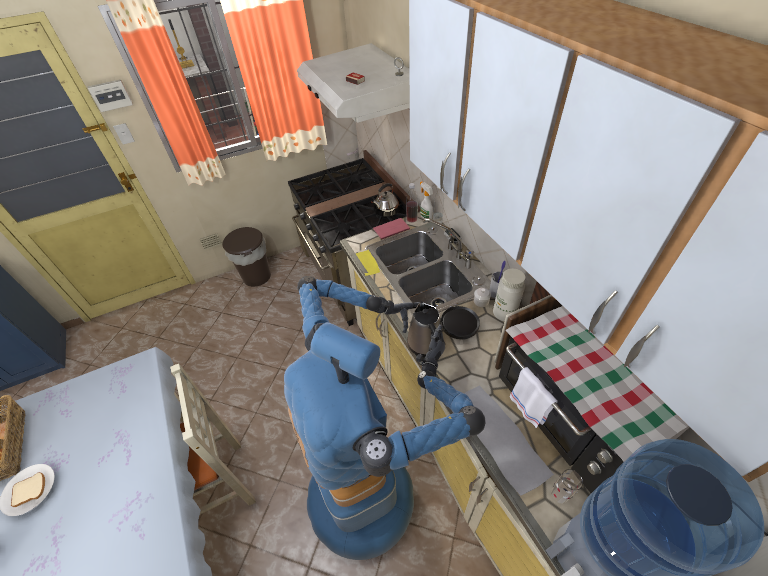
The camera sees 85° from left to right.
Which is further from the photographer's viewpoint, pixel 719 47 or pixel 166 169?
pixel 166 169

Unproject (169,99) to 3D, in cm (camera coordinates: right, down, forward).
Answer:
(-127.9, -112.4, 251.5)

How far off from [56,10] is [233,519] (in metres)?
2.791

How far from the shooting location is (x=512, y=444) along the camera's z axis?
162.1 centimetres

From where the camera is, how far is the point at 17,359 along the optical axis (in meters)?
2.818

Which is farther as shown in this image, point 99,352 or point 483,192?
point 99,352

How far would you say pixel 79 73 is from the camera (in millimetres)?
2311

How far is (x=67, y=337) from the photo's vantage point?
3.236 metres

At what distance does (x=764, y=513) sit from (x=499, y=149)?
138.0 cm

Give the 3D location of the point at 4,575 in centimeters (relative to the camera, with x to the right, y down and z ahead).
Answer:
(-137.6, 104.2, 152.9)

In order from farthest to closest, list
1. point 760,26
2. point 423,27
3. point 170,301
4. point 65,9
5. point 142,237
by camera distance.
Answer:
point 170,301 > point 142,237 > point 65,9 > point 423,27 > point 760,26

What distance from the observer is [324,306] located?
3.317 metres

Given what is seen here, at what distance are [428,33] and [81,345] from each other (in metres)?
3.266

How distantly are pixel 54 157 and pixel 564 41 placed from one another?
9.383 feet

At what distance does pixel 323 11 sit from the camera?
2.653 metres

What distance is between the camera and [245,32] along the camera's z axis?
2438 mm

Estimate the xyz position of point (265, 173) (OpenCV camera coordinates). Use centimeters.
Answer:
(-89.8, -86.8, 319.6)

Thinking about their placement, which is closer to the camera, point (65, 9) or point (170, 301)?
point (65, 9)

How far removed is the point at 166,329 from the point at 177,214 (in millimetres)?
885

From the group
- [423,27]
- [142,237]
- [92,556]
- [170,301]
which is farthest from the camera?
[170,301]

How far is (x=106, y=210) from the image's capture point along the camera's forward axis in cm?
284.9

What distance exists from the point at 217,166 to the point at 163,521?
215.7 cm

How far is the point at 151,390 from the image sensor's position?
2.010 m
